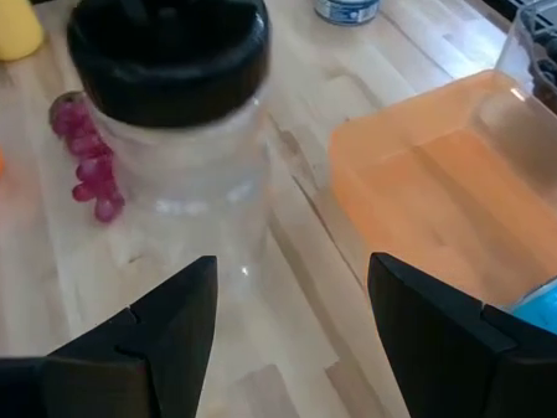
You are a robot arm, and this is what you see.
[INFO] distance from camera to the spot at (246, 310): 0.315 m
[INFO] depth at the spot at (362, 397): 0.285 m
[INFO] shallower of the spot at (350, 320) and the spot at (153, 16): the spot at (153, 16)
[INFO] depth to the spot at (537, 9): 0.365 m
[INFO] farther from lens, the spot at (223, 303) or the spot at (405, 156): the spot at (405, 156)
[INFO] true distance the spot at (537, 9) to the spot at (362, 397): 0.365 m
